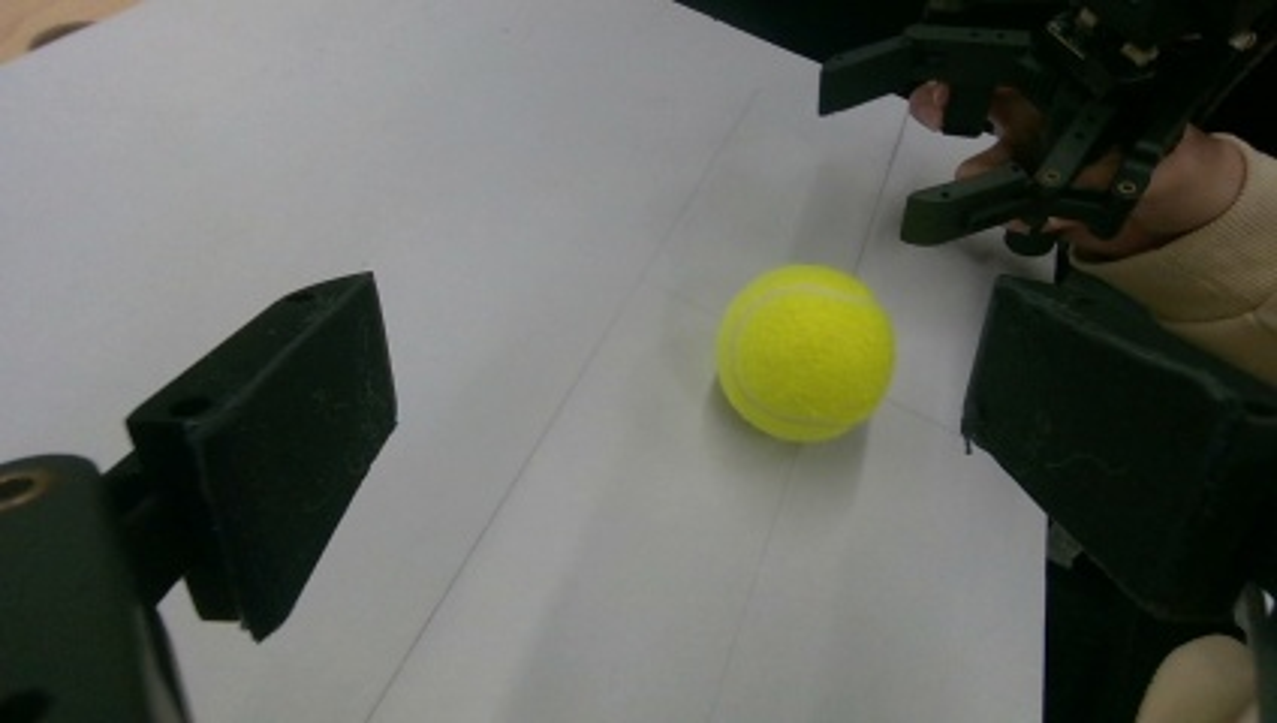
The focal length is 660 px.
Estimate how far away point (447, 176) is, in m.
0.312
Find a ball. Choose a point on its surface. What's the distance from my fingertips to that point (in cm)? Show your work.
Where the fingertips would meet: pixel (666, 333), depth ≈ 10.8 cm
Ball: pixel (805, 353), depth ≈ 21.9 cm
Forward = object depth − fingertip depth = 21.9 − 10.8 = 11.1 cm
Right of the fingertips ≈ 5.1 cm
Down from the fingertips ≈ 0.2 cm
Straight-line distance = √(forward² + right² + down²) = √(11.1² + 5.1² + 0.2²) = 12.2 cm
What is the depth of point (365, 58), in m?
0.349
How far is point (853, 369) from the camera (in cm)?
22.0
